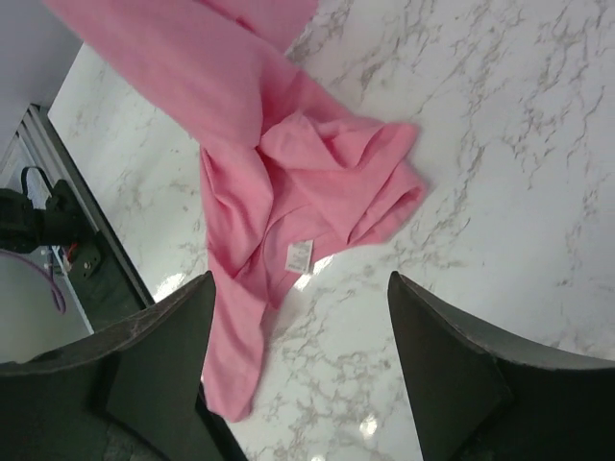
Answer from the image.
How far away does pixel (266, 50) sit from the point where this was shot in mm? Answer: It's about 374 mm away.
How far away does pixel (83, 273) sit from the point where this was shot in mm? Answer: It's about 641 mm away.
How far away does pixel (196, 338) sit from the point where this was shot in mm? Answer: It's about 122 mm away.
How far away does pixel (351, 336) sit from the point where this was shot in mm? Answer: It's about 405 mm away.
How far away does pixel (51, 100) sit from the point where this was shot in mm? Answer: It's about 786 mm away.
